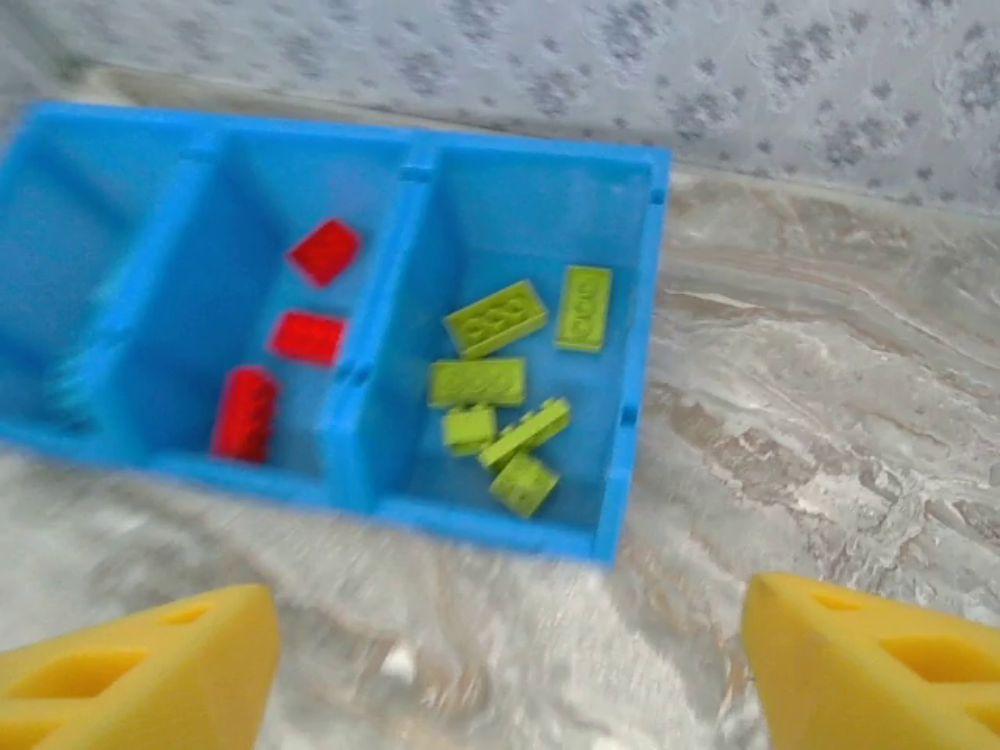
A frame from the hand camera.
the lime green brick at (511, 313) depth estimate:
44.0 centimetres.
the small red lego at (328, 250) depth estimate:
47.0 centimetres.
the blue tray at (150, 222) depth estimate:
38.4 centimetres.
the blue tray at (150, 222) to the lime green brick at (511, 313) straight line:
24.2 centimetres.
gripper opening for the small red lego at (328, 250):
4.9 centimetres.
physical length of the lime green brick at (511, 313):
6.8 centimetres.
